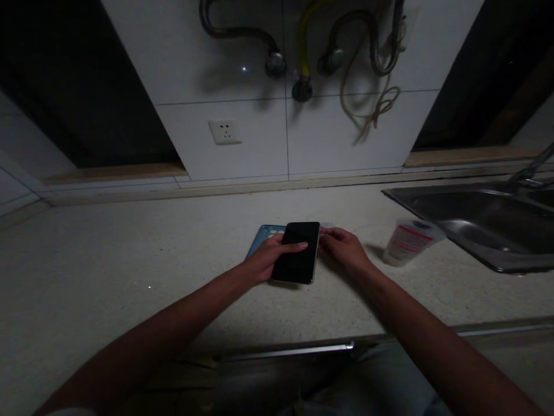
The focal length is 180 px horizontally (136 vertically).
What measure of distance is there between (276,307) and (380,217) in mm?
413

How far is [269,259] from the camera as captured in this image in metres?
0.312

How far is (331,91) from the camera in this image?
1.650 feet

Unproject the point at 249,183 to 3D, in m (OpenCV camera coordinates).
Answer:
(-0.107, -0.126, 0.694)

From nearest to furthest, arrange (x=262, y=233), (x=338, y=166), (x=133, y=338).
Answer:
(x=133, y=338), (x=262, y=233), (x=338, y=166)

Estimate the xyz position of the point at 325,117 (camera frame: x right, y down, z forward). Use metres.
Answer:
(0.147, -0.366, 0.550)

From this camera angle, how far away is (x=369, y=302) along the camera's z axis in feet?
0.954

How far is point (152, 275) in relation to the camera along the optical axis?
0.383 m

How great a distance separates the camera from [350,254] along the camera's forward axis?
31.5cm

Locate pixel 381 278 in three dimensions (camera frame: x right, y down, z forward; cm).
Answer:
(16.5, 14.7, 28.0)

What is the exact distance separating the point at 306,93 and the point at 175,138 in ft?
1.351

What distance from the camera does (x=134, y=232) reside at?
1.704ft

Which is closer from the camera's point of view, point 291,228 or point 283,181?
point 291,228

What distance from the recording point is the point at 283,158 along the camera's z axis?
637 mm

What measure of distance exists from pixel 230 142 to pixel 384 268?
616 mm

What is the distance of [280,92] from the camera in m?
0.493

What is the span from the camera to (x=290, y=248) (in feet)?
1.059

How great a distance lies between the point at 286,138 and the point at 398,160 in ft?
1.438

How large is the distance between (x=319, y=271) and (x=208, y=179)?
1.825 feet

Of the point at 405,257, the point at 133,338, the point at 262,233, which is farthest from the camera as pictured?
the point at 262,233

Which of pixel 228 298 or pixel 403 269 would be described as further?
pixel 403 269

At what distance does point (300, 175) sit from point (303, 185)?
5.7 centimetres

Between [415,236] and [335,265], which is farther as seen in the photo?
[335,265]
